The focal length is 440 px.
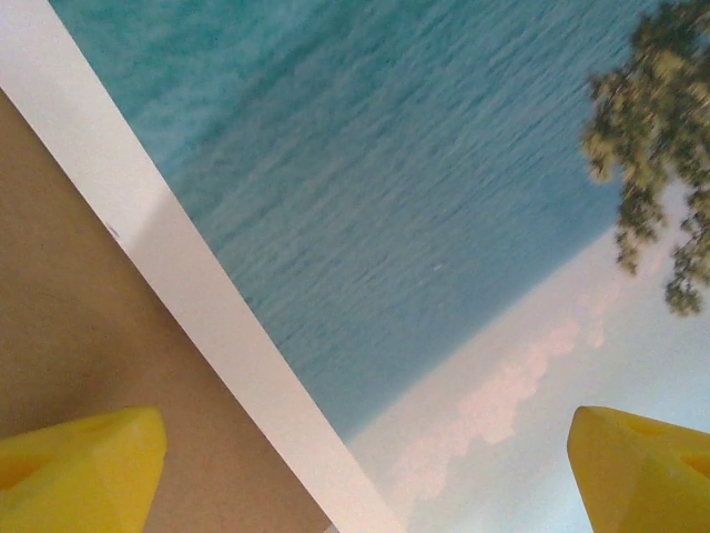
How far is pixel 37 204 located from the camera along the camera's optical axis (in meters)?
0.09

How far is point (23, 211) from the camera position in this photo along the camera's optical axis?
0.08 metres

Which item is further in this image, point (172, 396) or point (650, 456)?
point (172, 396)

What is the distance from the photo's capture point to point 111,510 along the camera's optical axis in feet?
0.25

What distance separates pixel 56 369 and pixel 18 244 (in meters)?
0.03

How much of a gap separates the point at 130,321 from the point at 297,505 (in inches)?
3.63

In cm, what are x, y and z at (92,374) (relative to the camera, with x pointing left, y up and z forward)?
(6.1, -2.4, 9.8)

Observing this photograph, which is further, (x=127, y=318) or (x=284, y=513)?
(x=284, y=513)

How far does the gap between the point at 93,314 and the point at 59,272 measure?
12 millimetres

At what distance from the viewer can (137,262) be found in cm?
10.0

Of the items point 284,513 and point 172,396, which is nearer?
point 172,396

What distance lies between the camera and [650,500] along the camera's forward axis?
6.8cm

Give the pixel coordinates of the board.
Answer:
(388,244)

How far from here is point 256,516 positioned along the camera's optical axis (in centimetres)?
13.9

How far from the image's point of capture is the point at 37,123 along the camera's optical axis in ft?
0.27

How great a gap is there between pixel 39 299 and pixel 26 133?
0.03m

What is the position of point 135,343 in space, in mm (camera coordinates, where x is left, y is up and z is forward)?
(54, -18, 104)

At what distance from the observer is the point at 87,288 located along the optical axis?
9.4 cm
